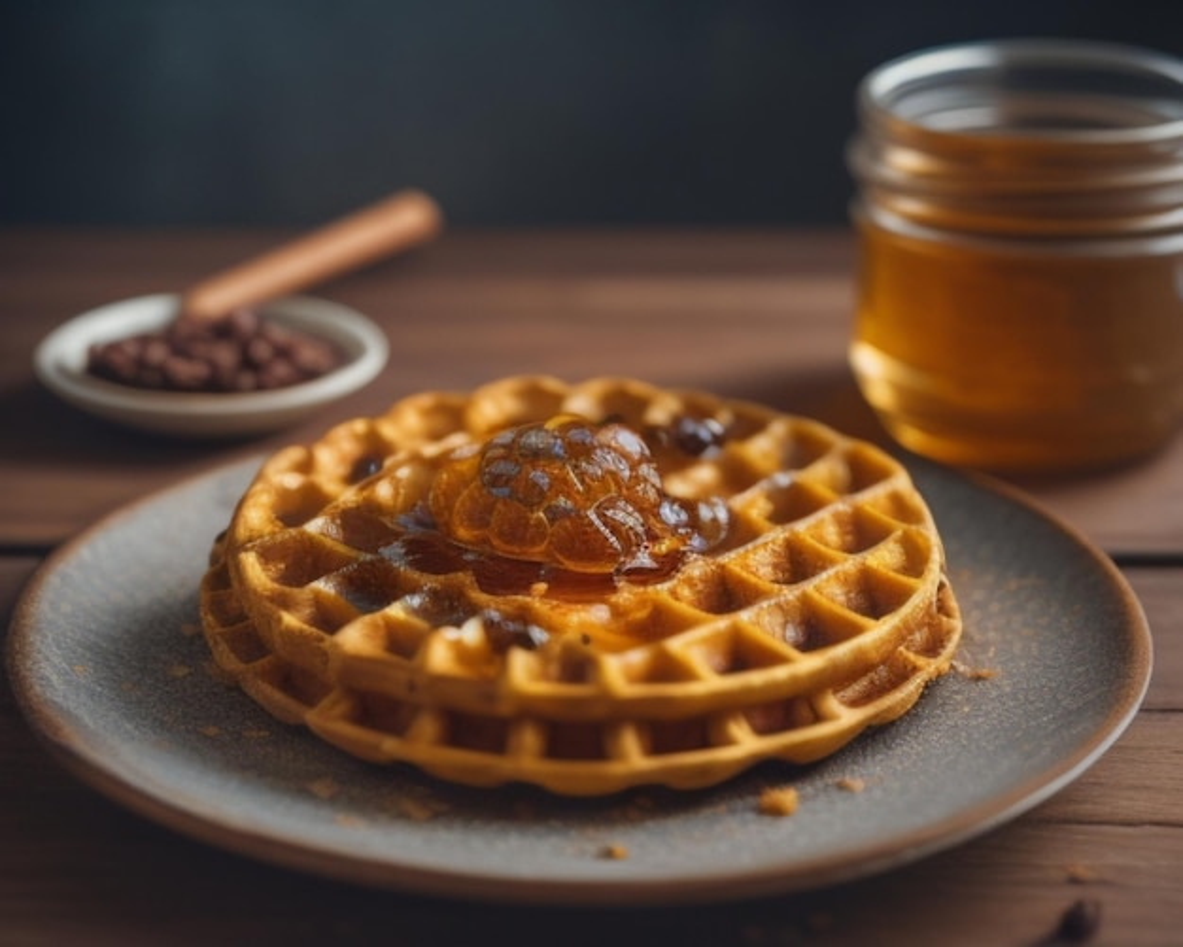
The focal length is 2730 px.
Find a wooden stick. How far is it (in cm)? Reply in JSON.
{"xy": [320, 256], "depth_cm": 86.1}
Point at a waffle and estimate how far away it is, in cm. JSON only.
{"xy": [581, 586], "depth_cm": 57.6}
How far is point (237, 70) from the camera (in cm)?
99.1
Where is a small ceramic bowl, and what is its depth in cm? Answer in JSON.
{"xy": [208, 405], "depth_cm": 71.9}
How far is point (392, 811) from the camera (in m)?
0.535
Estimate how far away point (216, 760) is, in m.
0.549
